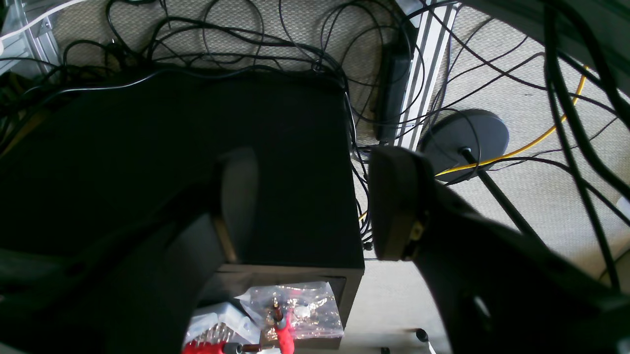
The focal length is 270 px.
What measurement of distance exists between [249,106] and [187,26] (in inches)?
9.76

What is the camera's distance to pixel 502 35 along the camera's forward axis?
579 millimetres

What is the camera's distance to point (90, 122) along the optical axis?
40.8cm

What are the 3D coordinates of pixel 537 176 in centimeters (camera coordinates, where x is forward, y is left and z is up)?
(84.6, -69.4, 1.2)

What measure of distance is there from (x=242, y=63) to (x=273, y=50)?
0.08 meters

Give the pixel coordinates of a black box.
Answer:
(276, 162)

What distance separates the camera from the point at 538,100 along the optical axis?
672mm

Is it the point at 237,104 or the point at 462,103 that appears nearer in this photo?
the point at 237,104

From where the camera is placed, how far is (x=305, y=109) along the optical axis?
48.2cm

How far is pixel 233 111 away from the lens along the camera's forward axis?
1.528 feet

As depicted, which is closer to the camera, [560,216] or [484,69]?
[484,69]

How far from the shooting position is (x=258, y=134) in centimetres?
41.1

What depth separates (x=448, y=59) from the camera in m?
0.60

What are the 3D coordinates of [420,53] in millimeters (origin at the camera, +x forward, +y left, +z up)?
(541, -203, 256)

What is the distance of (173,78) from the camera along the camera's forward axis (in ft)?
1.81

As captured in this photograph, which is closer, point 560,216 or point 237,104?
point 237,104

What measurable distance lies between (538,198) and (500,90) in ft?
1.56

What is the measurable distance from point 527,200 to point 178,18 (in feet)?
3.74
